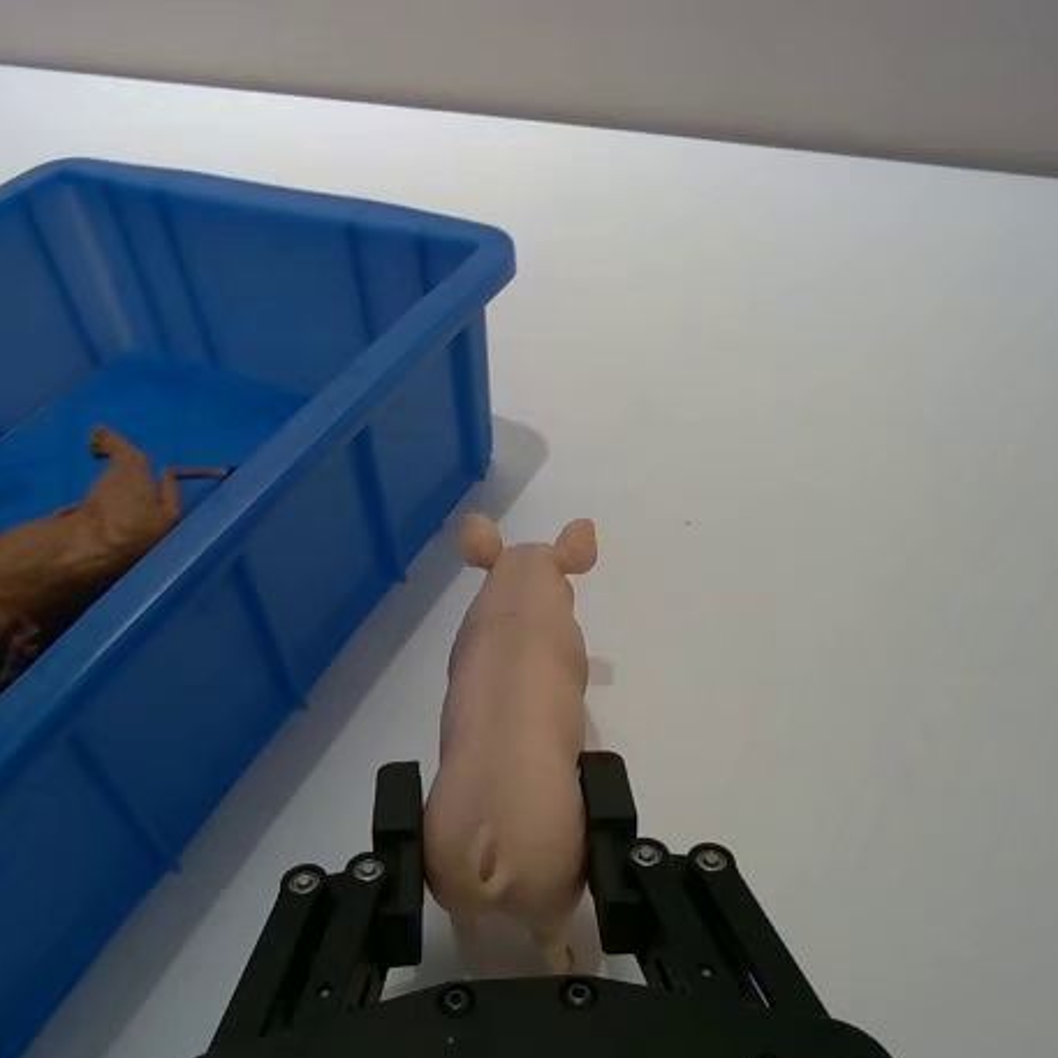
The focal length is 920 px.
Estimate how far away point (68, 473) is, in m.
0.30
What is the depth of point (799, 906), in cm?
18.8
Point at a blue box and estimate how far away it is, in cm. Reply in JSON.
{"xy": [281, 334], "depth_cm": 30.6}
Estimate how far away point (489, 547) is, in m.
0.21
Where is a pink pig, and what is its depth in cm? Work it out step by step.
Location: (503, 823)
Edge pixels: (441, 741), (582, 746)
Size in the image = √((582 - 441)² + (746 - 741)²) = 141 px
True size ≈ 2.6 cm
Depth = focal length · true size / size in the image = 920 · 2.6 / 141 = 17.0 cm
